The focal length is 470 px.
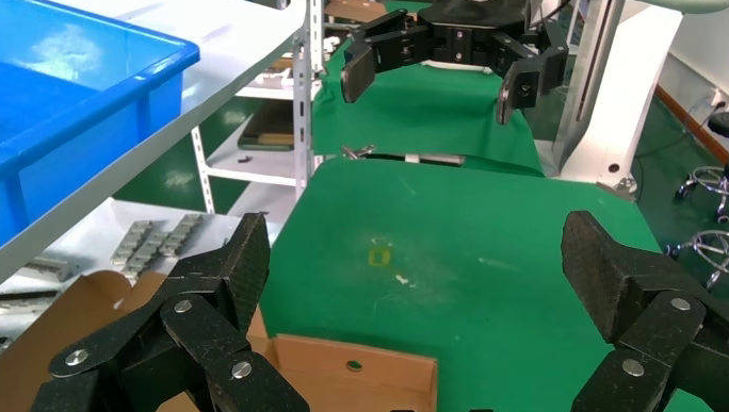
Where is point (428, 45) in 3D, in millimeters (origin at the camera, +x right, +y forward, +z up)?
(48, 338, 119)

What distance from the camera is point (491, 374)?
0.522 m

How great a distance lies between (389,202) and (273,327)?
1.005ft

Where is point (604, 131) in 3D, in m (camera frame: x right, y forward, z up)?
(0.938, 1.759, 0.291)

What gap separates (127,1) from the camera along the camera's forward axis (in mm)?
613

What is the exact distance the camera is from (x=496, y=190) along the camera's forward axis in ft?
2.725

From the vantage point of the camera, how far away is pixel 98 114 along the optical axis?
0.297 meters

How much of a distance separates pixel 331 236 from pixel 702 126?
3.002 metres

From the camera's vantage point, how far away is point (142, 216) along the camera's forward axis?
0.923m

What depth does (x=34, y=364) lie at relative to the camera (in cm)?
45.4

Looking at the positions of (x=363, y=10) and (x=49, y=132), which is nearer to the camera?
(x=49, y=132)

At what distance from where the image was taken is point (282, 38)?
58.8 centimetres

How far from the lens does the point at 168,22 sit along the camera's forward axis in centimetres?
59.4

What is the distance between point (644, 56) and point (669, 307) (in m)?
1.809

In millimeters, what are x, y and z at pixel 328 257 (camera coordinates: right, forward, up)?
(-51, 675, -74)

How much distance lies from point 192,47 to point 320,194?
1.392 ft

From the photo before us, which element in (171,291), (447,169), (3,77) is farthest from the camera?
(447,169)

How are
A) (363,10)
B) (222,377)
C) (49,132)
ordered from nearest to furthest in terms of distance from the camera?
(222,377), (49,132), (363,10)

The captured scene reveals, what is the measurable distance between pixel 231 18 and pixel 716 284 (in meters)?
2.056

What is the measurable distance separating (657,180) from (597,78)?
3.503 ft

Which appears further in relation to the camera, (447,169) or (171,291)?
(447,169)

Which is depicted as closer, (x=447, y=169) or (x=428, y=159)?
(x=447, y=169)

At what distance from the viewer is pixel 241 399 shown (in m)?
0.081
